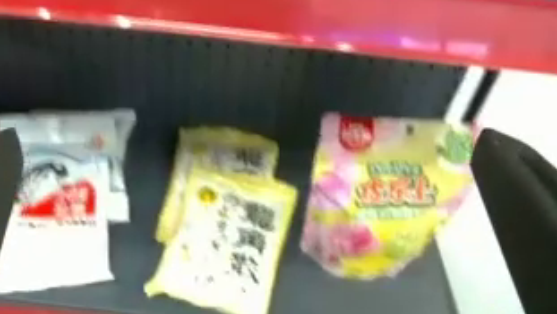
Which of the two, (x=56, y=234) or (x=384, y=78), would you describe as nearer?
(x=56, y=234)

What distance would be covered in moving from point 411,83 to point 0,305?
56.1cm

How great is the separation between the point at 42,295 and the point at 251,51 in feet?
1.26

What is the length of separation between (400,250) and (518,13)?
0.39 metres

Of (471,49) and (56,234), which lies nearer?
(471,49)

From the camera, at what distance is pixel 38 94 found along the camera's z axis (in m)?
0.79

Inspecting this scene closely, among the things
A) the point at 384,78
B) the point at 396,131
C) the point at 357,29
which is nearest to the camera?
the point at 357,29

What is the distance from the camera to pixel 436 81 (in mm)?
787

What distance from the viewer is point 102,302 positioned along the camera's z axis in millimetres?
622

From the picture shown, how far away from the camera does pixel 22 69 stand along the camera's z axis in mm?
756

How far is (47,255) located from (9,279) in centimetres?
4.7

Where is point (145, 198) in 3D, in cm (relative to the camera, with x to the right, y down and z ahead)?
(-16.5, 5.3, 73.2)

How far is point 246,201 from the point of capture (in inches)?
28.64

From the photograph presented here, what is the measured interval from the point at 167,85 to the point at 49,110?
0.18 m

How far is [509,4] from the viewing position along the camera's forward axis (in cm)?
33.8

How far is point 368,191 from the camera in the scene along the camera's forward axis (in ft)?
2.05

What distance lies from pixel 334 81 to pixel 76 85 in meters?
0.34

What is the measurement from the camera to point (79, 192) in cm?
66.9

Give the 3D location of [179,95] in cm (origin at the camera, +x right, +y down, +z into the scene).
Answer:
(-13.3, -8.1, 79.6)

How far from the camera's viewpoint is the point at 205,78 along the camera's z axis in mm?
780

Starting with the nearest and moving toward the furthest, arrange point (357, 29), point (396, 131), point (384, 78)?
point (357, 29) → point (396, 131) → point (384, 78)

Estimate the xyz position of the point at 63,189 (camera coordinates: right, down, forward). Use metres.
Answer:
(-0.249, 0.038, 0.667)
